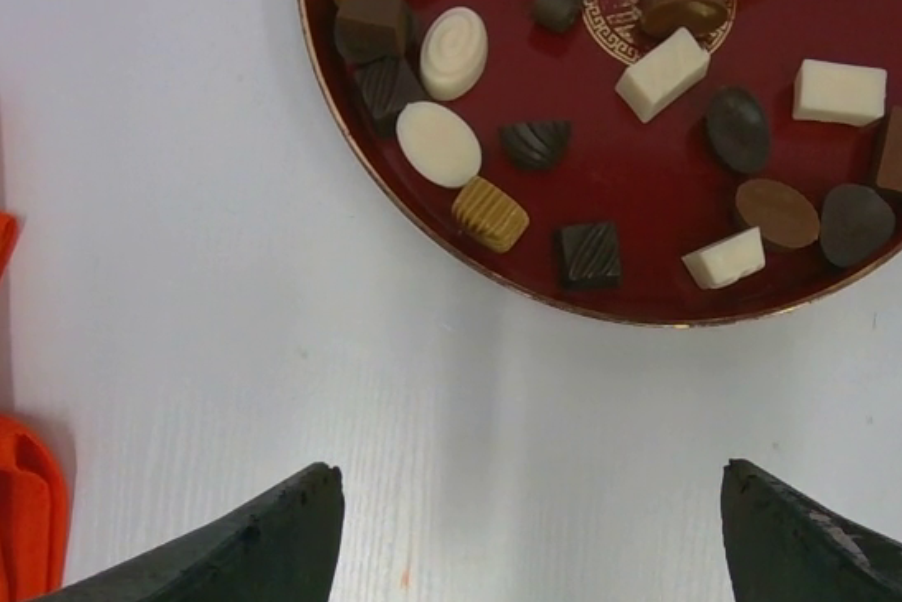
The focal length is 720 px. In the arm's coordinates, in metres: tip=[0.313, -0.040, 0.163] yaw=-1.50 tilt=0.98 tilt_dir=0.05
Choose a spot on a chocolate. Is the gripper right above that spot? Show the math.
Chocolate: at (739, 127)
Where the gripper would land: (522, 467)
Offset right in the image ≈ 0.089 m
Offset up in the image ≈ 0.139 m
Image right, in the arm's axes = (cos(yaw), sin(yaw)) = (cos(-1.50), sin(-1.50)) = (0.071, -0.997)
Image up, in the arm's axes = (-sin(yaw), cos(yaw)) = (0.997, 0.071)
Move = offset right × image right + offset up × image up = 0.089 × (0.071, -0.997) + 0.139 × (0.997, 0.071) = (0.145, -0.079) m
Target = tip + move = (0.313, -0.040) + (0.145, -0.079) = (0.458, -0.119) m
Distance to move = √(0.145² + (-0.079)²) = 0.165 m
Lined up (within 0.02 m)? 0.165 ≥ 0.02, so no
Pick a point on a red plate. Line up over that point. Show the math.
Red plate: at (642, 178)
Where the gripper would land: (522, 467)
Offset right in the image ≈ 0.051 m
Offset up in the image ≈ 0.123 m
Image right, in the arm's axes = (cos(yaw), sin(yaw)) = (cos(-1.50), sin(-1.50)) = (0.071, -0.997)
Image up, in the arm's axes = (-sin(yaw), cos(yaw)) = (0.997, 0.071)
Move = offset right × image right + offset up × image up = 0.051 × (0.071, -0.997) + 0.123 × (0.997, 0.071) = (0.126, -0.042) m
Target = tip + move = (0.313, -0.040) + (0.126, -0.042) = (0.439, -0.082) m
Distance to move = √(0.126² + (-0.042)²) = 0.133 m
Lined up before the move (within 0.02 m)? 0.133 ≥ 0.02, so no
